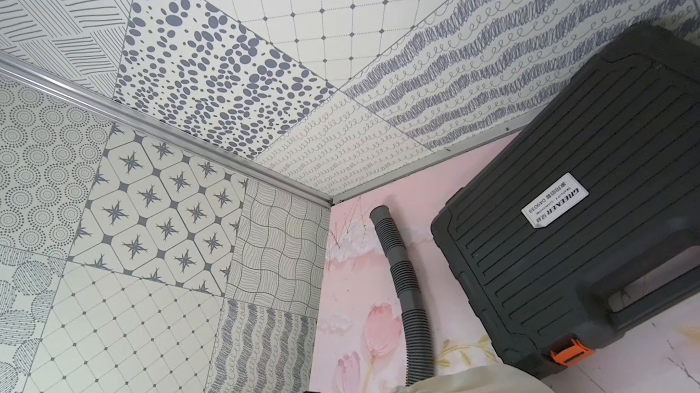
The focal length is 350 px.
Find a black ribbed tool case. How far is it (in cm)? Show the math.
Position in the image: (663, 163)
Endpoints: (575, 75), (693, 293)
Size in pixels = √((693 − 575)² + (293 − 75)²) = 248 px
Physical size ≈ 28.5 cm
Depth = focal length × physical size ÷ size in pixels = 350 × 28.5 ÷ 248 = 40.2 cm
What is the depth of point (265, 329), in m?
0.938
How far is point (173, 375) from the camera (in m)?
0.793
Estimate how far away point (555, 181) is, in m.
0.464
